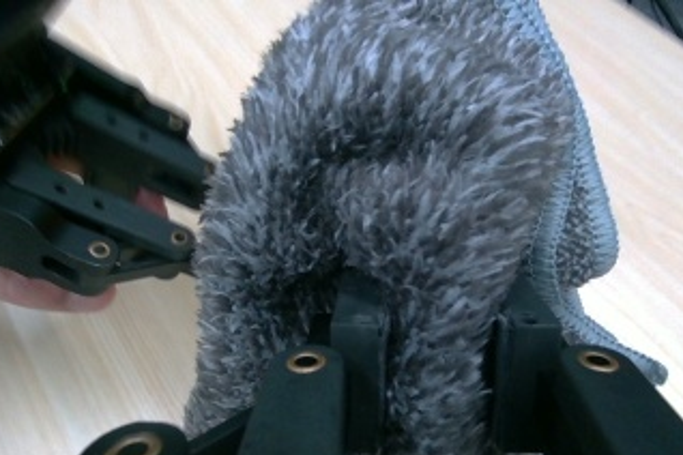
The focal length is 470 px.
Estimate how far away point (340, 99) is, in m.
0.08
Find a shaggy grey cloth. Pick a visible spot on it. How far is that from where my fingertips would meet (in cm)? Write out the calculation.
Where the fingertips would meet: pixel (422, 293), depth ≈ 11.2 cm
Shaggy grey cloth: pixel (404, 183), depth ≈ 7.9 cm
Ahead = object depth − fingertip depth = 7.9 − 11.2 = -3.3 cm
Right of the fingertips ≈ -0.6 cm
Down from the fingertips ≈ -2.1 cm
Straight-line distance = √(ahead² + right² + down²) = √((-3.3)² + (-0.6)² + (-2.1)²) = 4.0 cm
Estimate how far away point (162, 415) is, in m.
0.22
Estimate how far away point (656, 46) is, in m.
0.37
